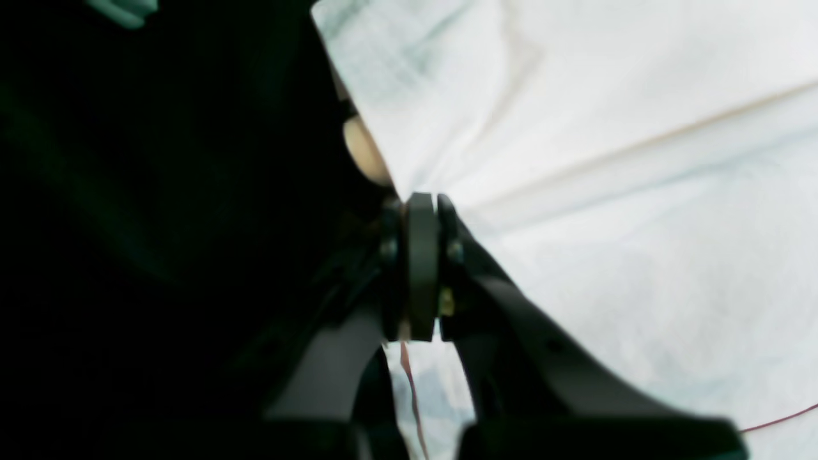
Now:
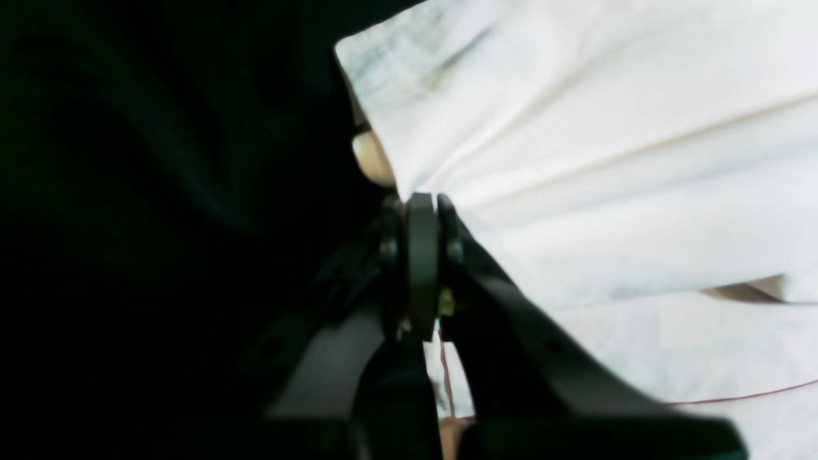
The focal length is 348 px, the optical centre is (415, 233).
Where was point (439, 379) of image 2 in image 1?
[410, 435]
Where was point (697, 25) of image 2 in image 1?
[655, 58]
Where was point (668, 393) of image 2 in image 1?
hidden
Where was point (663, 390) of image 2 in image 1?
hidden
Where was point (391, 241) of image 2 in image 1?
on the gripper
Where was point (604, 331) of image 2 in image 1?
hidden
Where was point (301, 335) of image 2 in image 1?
on the gripper
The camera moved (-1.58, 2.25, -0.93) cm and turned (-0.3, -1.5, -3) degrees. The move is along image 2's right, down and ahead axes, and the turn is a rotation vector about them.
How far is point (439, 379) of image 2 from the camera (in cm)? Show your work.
In image 1: (410, 435)
Lens distortion: small
Corrected for the turn = (410, 435) rotated by (0.3, 1.5, 3) degrees = (409, 432)
Parallax in y = 432 - 379 = 53 px
Pixels from centre = 432 - 233 = 199 px
Depth = (focal length × move down - pixels from centre × move ahead) / parallax = (348 × 2.25 - 199 × (-0.93)) / 53 = (783 - (-185.07)) / 53 = 968.07 / 53 = 18.3 cm
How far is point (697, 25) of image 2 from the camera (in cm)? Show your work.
In image 1: (655, 58)
Lens distortion: small
Corrected for the turn = (655, 58) rotated by (0.3, 1.5, 3) degrees = (678, 66)
Parallax in y = 66 - 25 = 41 px
Pixels from centre = 66 - 233 = -167 px
Depth = (focal length × move down - pixels from centre × move ahead) / parallax = (348 × 2.25 - (-167) × (-0.93)) / 41 = (783 - 155.31) / 41 = 627.69 / 41 = 15.3 cm
